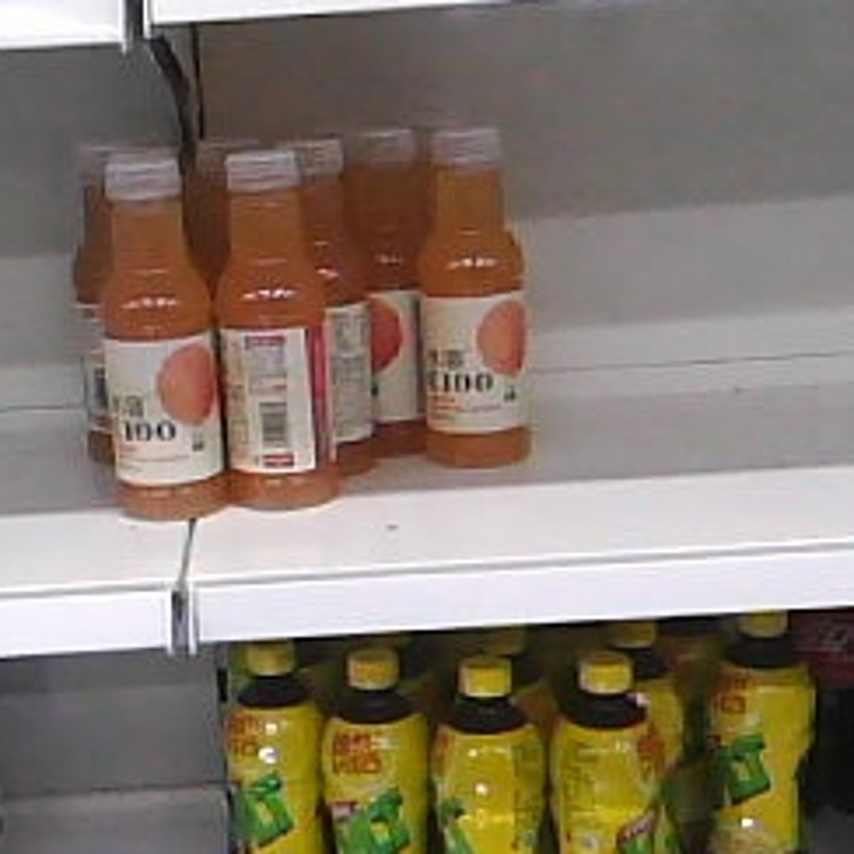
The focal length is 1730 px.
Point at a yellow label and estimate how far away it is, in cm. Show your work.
Location: (372, 761)
Edges: (334, 827), (425, 827)
Span in pixels = 425 − 334 = 91 px
Real span ≈ 5.5 cm
Depth = focal length × real span / span in pixels = 1730 × 5.5 / 91 = 104.6 cm
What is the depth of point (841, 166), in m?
1.15
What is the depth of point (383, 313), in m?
1.05
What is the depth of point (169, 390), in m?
0.96
